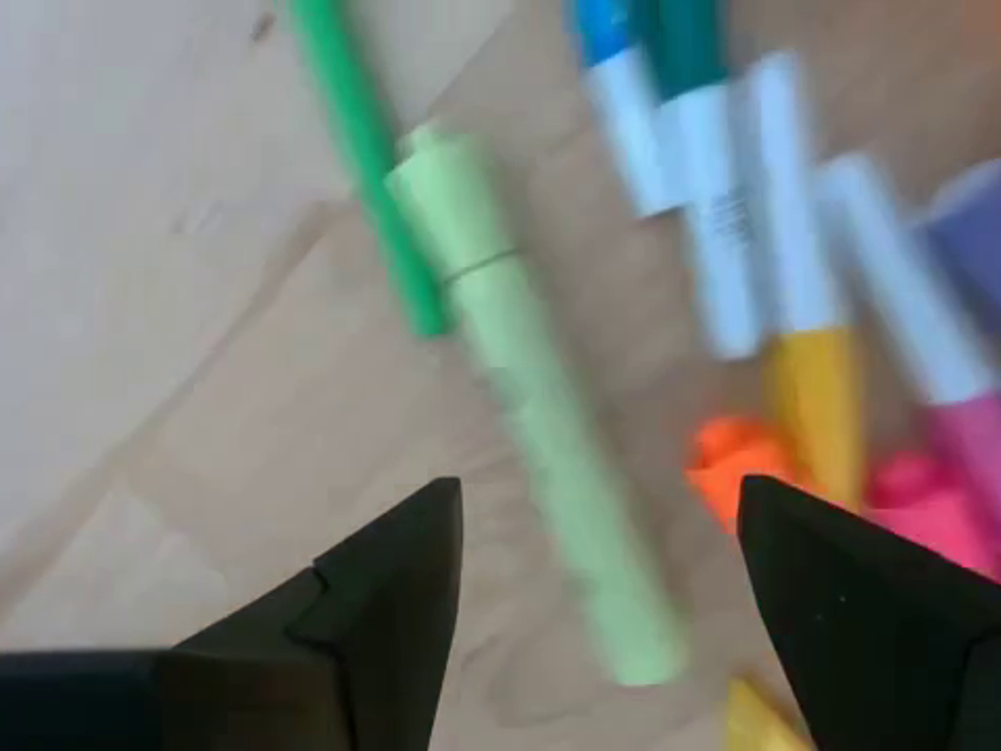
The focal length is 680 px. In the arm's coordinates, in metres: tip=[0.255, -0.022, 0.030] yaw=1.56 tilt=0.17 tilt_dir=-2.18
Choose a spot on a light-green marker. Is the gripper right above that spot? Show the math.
Light-green marker: pixel (539, 447)
Spot straight below the gripper: (605, 424)
Gap right in the picture ≈ -0.014 m
Gap up in the picture ≈ -0.005 m
Picture right, in the arm's axes = (cos(yaw), sin(yaw)) = (cos(1.56), sin(1.56)) = (0.011, 1.000)
Picture up, in the arm's axes = (-sin(yaw), cos(yaw)) = (-1.000, 0.011)
Move = gap right × picture right + gap up × picture up = -0.014 × (0.011, 1.000) + (-0.005) × (-1.000, 0.011) = (0.005, -0.014) m
Target = tip + move = (0.255, -0.022) + (0.005, -0.014) = (0.260, -0.036) m
Distance to move = √(0.005² + (-0.014)²) = 0.015 m
Lined up (within 0.02 m)? 0.015 < 0.02, so yes
